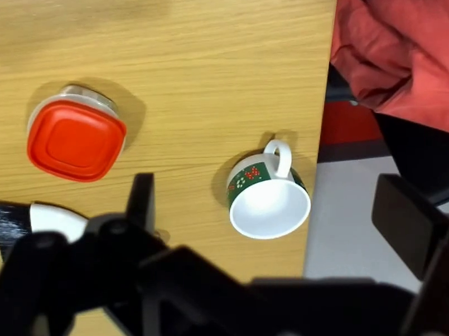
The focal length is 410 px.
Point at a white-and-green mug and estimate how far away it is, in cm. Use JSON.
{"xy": [269, 208], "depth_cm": 65.9}
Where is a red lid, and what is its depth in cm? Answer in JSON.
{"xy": [77, 140], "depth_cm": 54.5}
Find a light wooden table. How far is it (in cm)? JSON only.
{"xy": [188, 53], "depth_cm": 56.1}
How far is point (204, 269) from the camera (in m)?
0.091
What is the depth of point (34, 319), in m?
0.082
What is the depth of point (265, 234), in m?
0.660
